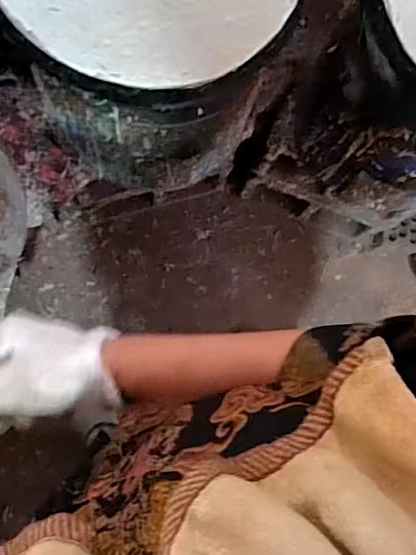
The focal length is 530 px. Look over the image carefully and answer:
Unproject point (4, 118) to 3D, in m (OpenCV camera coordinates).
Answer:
(-0.375, -0.291, 1.006)

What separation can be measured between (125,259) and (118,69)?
0.868 meters

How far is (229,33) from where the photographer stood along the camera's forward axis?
0.640 meters

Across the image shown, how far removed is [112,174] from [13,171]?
18.3 centimetres

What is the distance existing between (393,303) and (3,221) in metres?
1.056

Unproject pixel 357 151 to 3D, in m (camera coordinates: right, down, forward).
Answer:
(0.255, -0.214, 0.904)

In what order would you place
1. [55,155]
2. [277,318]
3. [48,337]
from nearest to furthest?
[48,337]
[55,155]
[277,318]

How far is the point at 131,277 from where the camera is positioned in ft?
4.812

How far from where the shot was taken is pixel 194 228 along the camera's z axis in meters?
1.463

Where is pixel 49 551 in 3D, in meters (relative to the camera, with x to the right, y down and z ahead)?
(-0.076, 0.133, 0.250)

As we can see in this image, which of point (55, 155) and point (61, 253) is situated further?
point (61, 253)

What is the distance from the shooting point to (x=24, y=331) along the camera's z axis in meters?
0.363

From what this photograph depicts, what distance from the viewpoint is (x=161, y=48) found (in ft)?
2.069

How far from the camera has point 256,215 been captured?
1462 millimetres

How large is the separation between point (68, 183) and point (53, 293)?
54.9cm

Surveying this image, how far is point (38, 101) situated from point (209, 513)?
987mm

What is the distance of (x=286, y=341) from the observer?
0.386 metres

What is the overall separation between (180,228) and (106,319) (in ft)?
1.056

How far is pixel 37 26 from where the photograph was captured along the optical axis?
61.5 centimetres

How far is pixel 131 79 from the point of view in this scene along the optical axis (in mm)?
622

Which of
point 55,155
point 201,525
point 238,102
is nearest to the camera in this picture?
point 201,525

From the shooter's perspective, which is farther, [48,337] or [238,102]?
[238,102]

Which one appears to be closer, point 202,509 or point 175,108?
point 202,509
